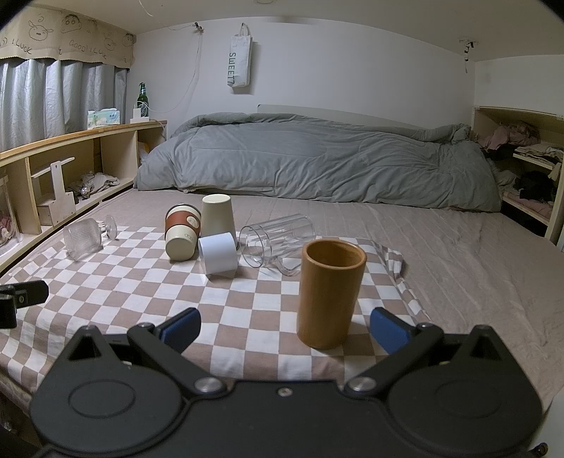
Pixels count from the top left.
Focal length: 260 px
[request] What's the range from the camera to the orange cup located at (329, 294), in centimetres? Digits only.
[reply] 26.5
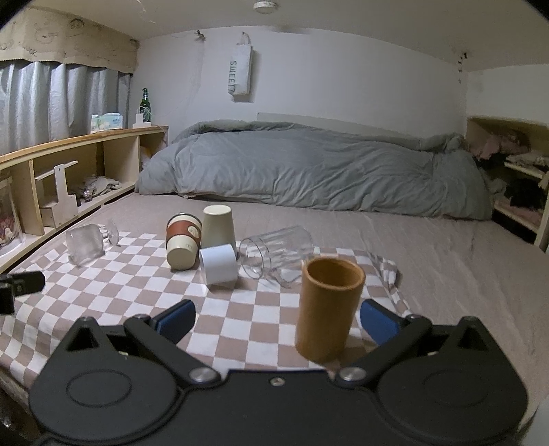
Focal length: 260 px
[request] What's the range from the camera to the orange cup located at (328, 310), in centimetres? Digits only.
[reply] 26.0
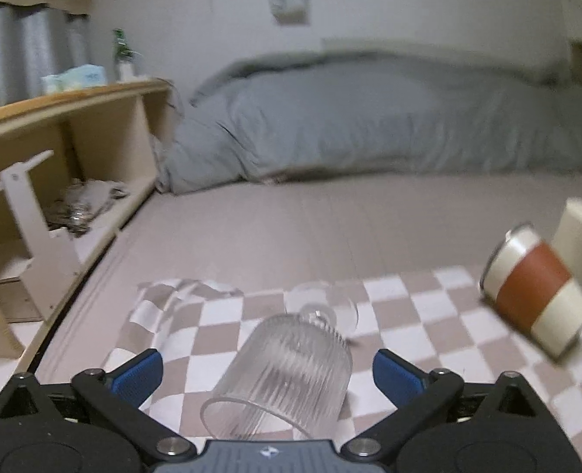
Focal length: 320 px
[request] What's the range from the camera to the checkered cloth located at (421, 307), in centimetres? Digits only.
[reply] 27.8
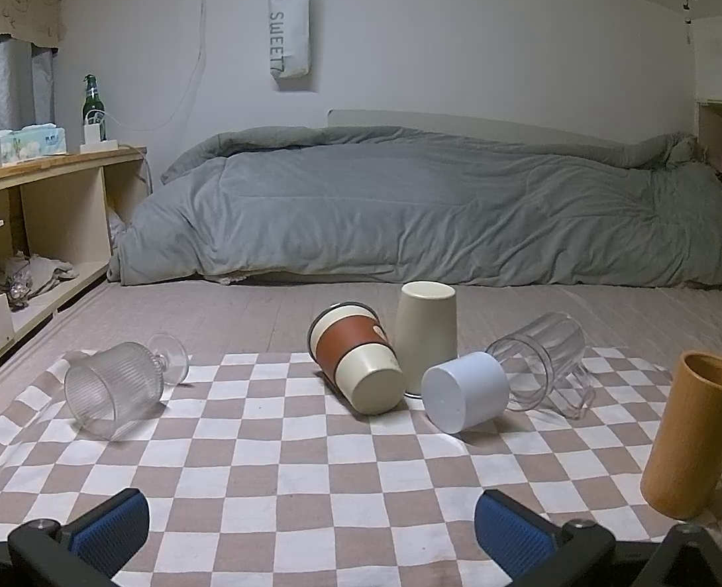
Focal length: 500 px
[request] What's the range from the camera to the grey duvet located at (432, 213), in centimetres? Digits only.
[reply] 117.8
